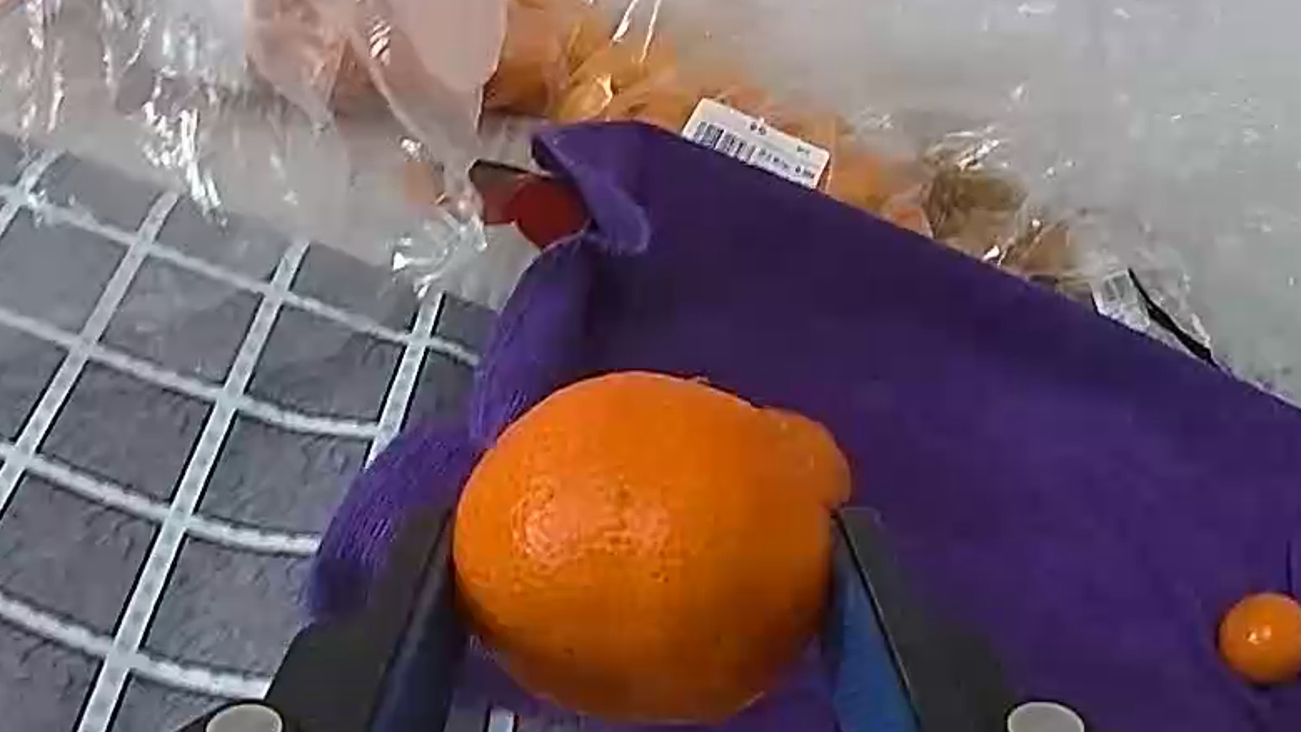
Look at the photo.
Input: To reach the large orange at (642,541), which way would the purple towel at (1088,487) need to slide across the image, right or left?
Output: Left.
Input: The large orange at (642,541) stays put while the purple towel at (1088,487) is moved to it. Is that move closer to the camera or farther from the camera?
Output: Closer.
Input: Is the width of the large orange at (642,541) smaller than 1.1 inches?
Output: No.
